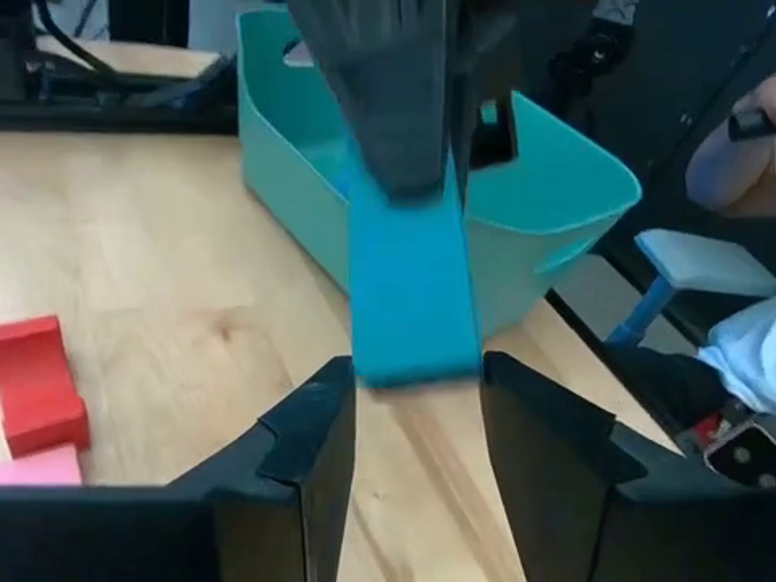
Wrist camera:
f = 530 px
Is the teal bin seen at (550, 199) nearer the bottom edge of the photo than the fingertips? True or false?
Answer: False
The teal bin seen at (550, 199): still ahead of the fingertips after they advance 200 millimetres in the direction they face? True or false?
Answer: True
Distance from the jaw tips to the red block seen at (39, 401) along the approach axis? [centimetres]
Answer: About 9.9 centimetres
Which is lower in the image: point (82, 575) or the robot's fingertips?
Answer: Point (82, 575)
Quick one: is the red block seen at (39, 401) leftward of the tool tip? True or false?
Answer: True
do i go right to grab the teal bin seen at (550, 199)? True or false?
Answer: True
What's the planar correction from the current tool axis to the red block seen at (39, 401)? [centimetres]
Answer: Left 15.4 centimetres; down 6.4 centimetres
